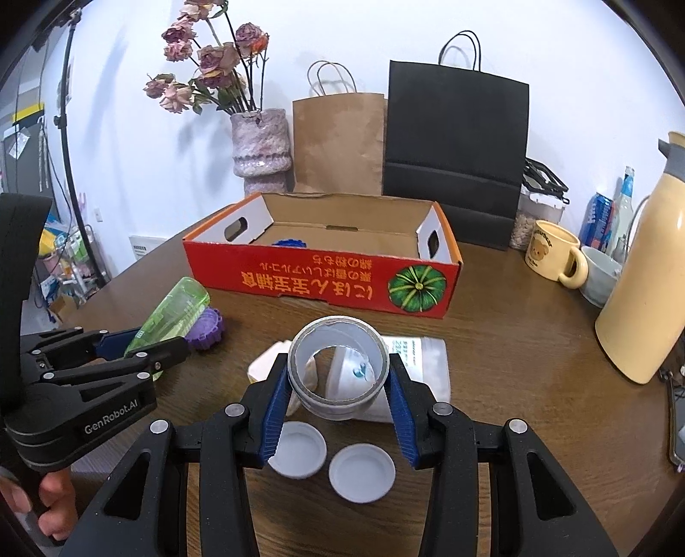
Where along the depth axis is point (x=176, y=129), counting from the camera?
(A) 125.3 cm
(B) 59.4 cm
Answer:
B
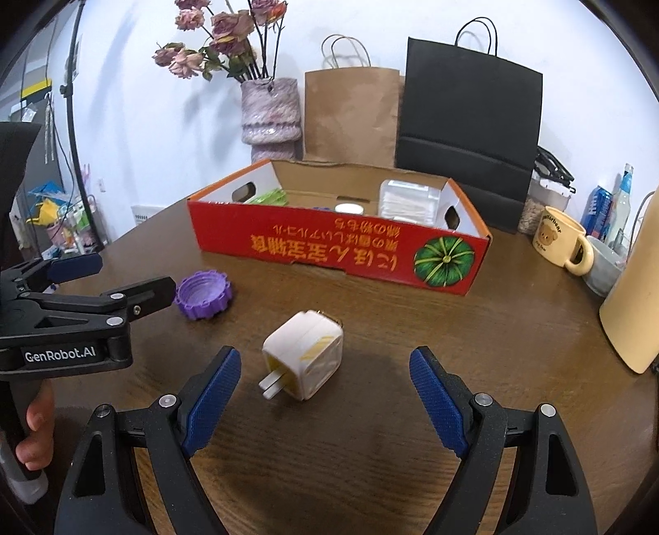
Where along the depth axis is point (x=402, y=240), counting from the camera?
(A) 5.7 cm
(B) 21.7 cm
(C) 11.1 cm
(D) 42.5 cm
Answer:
B
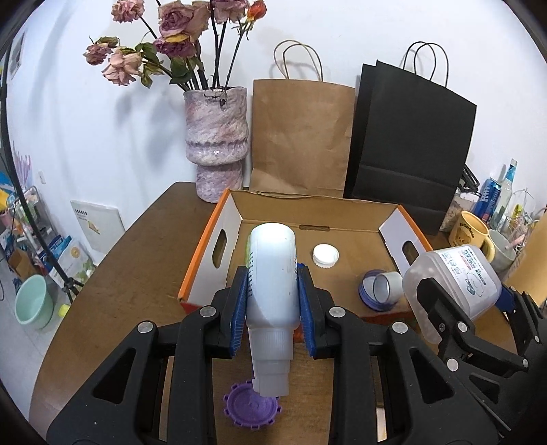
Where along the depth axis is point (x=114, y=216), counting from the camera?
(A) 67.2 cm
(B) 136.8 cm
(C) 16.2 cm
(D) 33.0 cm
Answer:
A
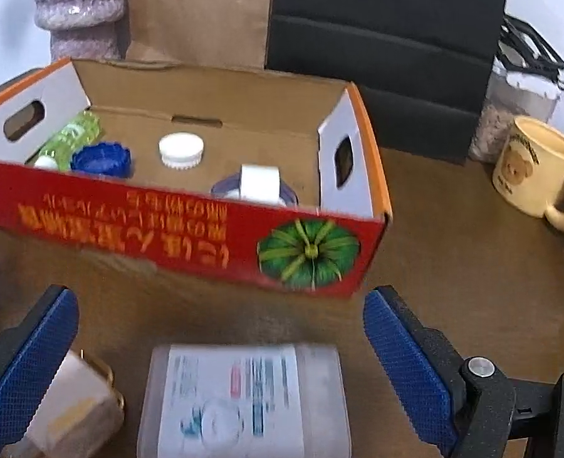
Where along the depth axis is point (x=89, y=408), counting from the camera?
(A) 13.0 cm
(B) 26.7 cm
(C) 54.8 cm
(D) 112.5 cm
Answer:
A
